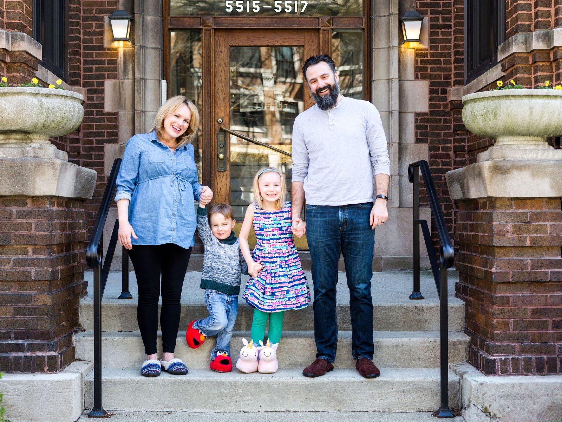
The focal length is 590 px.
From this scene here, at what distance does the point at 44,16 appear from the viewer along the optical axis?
5381 mm

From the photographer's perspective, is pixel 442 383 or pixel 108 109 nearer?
pixel 442 383

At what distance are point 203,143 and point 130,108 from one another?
83 cm

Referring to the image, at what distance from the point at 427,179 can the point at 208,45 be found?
329 cm

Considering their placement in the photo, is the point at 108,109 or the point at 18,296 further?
the point at 108,109

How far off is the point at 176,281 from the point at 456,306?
1.91 meters

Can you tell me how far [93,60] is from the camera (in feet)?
19.9

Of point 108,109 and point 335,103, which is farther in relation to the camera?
point 108,109

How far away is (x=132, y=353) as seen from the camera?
152 inches

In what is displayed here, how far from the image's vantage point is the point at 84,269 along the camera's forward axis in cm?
417

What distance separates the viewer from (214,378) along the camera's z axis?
11.6 ft

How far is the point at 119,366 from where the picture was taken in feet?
12.6

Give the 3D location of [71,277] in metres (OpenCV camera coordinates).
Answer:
(-1.39, 0.44, 3.90)

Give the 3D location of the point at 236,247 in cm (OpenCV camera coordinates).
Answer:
(-28, 23, 374)

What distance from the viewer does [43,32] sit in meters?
5.27

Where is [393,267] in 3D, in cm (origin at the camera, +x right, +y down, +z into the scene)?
(113, 56, 597)

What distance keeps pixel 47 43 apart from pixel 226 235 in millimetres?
2961

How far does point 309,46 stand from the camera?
6345 mm

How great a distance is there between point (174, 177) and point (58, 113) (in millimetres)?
779

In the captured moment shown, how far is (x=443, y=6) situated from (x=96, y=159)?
3888 mm

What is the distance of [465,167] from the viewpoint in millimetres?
3786
